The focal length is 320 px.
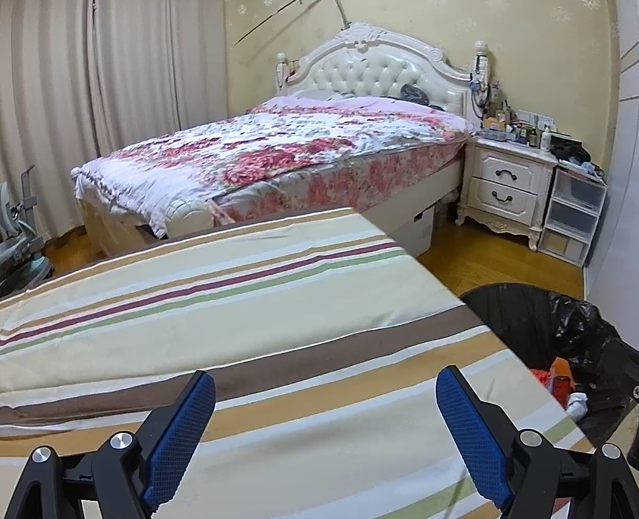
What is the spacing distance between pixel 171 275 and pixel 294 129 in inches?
41.81

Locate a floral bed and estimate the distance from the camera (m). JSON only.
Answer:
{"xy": [279, 154], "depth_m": 0.797}

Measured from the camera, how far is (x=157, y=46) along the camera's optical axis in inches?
84.04

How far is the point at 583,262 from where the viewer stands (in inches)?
54.16

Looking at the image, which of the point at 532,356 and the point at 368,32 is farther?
the point at 368,32

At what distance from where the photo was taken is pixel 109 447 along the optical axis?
0.058m

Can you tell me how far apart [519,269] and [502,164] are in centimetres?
58.1

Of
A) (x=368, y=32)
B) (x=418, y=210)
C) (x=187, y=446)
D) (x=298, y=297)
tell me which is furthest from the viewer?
(x=368, y=32)

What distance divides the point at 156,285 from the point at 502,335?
0.447 m

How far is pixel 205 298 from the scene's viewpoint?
0.298 m

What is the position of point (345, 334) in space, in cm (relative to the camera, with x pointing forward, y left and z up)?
(24.5, -2.1, -5.9)

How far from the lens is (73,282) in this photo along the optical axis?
34.8 centimetres

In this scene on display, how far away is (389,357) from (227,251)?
0.240m

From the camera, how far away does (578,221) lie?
133.8 centimetres

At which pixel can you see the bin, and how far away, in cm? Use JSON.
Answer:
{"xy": [543, 320], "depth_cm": 37.3}

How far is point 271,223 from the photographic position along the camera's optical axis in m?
0.437

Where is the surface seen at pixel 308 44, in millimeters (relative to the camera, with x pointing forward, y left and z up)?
(2404, 103, 1958)

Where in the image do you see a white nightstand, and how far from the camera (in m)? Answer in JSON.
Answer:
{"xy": [507, 185], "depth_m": 1.520}

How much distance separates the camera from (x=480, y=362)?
0.207 m

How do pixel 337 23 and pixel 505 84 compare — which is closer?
pixel 505 84

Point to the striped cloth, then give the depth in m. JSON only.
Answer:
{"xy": [216, 316], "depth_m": 0.275}
